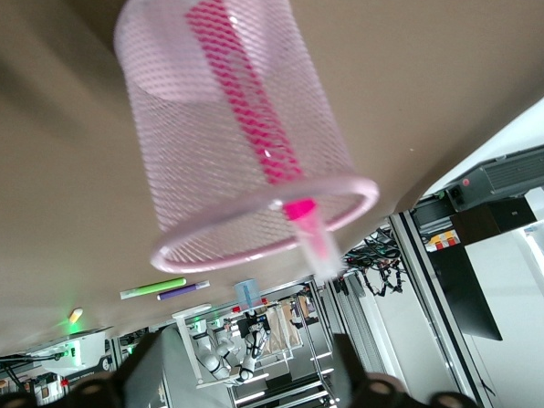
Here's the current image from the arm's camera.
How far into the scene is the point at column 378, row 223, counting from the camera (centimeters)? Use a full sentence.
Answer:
The point at column 378, row 223 appears at a camera distance of 88.3 centimeters.
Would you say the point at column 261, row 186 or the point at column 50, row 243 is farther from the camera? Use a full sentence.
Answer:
Between the point at column 261, row 186 and the point at column 50, row 243, the one lying at greater depth is the point at column 50, row 243.
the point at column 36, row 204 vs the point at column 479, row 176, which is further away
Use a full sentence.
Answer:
Of the pair the point at column 36, row 204 and the point at column 479, row 176, the one farther out is the point at column 479, row 176.
